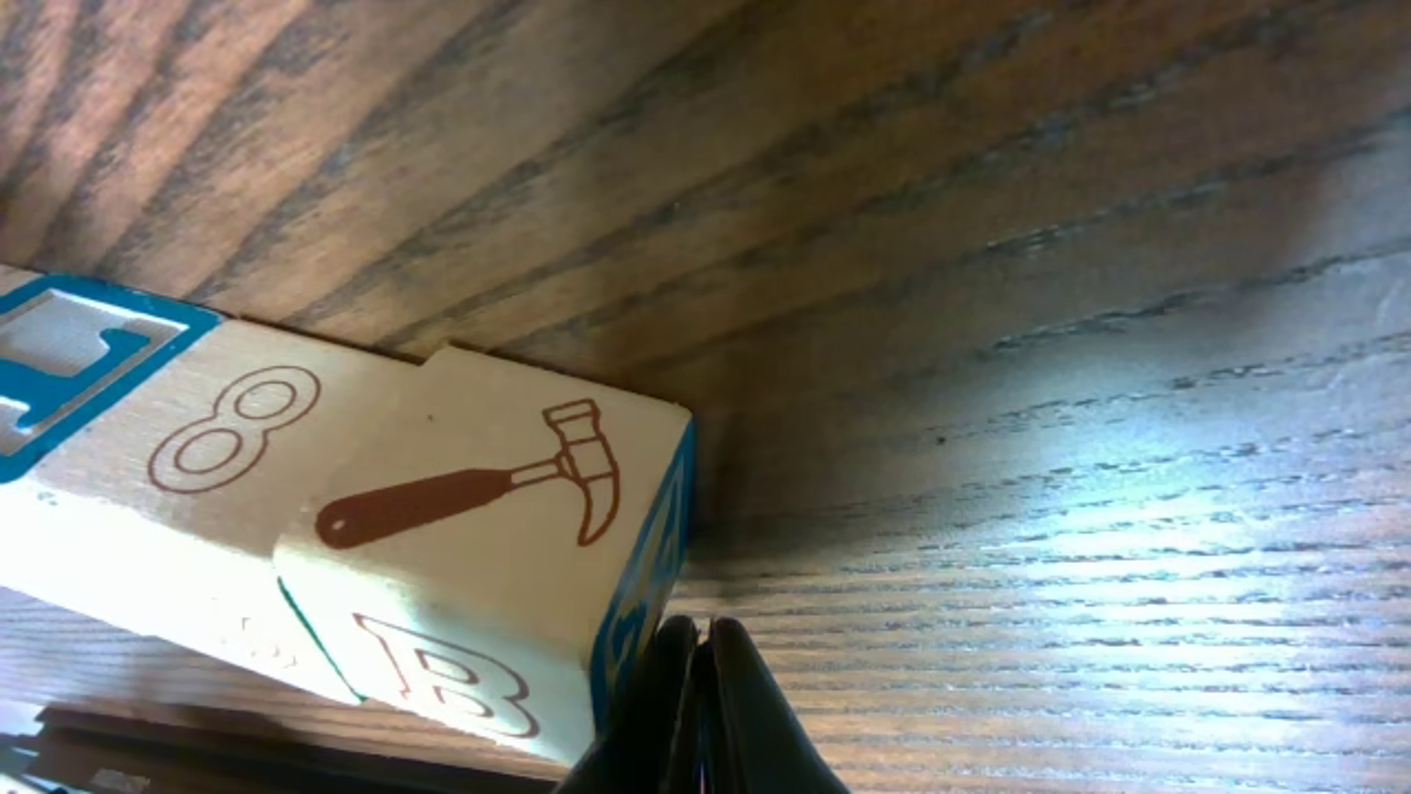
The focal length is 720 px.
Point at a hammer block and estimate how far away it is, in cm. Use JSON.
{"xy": [481, 550], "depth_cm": 6.4}
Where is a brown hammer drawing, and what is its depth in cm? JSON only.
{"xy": [360, 519], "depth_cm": 6.6}
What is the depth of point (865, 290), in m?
0.062
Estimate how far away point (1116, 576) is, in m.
0.076
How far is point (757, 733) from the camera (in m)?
0.062
